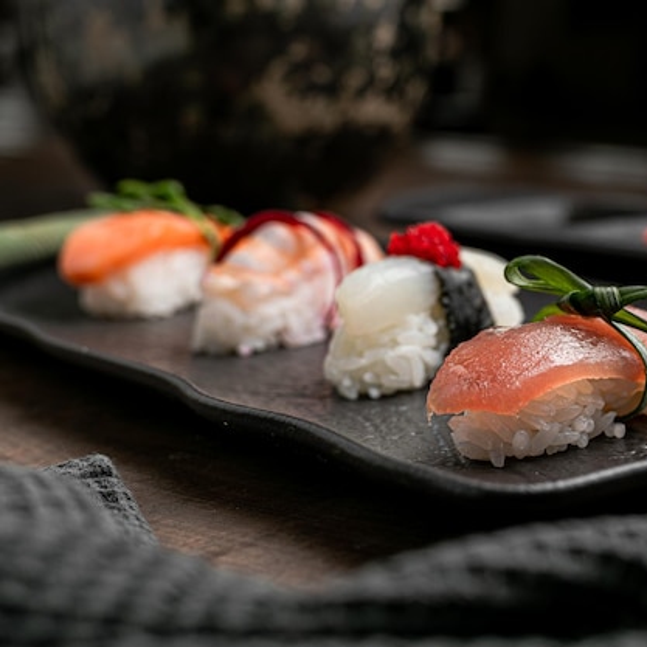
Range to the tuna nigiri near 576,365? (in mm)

391 mm

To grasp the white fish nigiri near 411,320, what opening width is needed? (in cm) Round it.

3 cm

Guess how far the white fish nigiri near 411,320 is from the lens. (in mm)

454 mm

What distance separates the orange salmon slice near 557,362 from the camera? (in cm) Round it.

39 cm

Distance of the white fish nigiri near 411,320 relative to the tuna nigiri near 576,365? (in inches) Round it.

3 in

